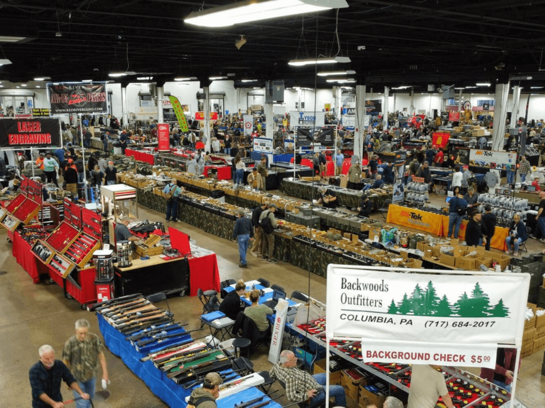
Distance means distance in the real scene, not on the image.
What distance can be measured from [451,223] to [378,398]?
8357 mm

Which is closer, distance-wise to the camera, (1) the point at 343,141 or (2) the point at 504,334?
(2) the point at 504,334

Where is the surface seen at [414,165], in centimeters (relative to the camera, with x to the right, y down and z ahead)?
(526, -142, 1840)

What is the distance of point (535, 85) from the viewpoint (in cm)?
3007

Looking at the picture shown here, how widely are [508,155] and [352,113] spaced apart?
42.5 feet

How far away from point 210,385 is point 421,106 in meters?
57.4

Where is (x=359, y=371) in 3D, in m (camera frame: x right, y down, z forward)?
(1.13, 2.18, 6.45)

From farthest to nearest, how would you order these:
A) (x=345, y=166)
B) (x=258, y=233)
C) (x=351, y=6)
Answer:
(x=345, y=166) → (x=258, y=233) → (x=351, y=6)

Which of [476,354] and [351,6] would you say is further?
[351,6]

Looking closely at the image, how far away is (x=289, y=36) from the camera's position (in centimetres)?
1326

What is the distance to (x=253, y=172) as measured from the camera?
17353 millimetres

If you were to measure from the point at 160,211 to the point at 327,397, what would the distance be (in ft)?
43.5

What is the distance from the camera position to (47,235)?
37.7ft

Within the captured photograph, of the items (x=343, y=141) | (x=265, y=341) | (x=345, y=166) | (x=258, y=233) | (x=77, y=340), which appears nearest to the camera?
(x=77, y=340)

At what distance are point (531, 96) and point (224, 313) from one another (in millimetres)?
48339

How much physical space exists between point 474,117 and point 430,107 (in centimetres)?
763

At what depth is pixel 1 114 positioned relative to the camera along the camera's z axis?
117ft

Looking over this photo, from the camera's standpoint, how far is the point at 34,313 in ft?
29.3

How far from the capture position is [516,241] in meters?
12.4

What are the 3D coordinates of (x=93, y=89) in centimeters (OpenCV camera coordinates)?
(-492, -315, 1349)

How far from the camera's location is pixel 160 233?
11.1 metres

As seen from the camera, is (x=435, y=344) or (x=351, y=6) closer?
(x=435, y=344)

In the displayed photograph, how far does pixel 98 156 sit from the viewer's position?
26.5m
